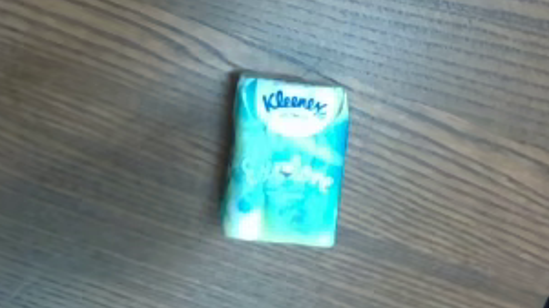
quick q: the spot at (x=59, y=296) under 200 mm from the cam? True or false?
false
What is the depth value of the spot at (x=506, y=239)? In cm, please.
Depth: 32.6 cm.
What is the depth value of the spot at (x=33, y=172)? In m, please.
It's roughly 0.282 m from the lens.
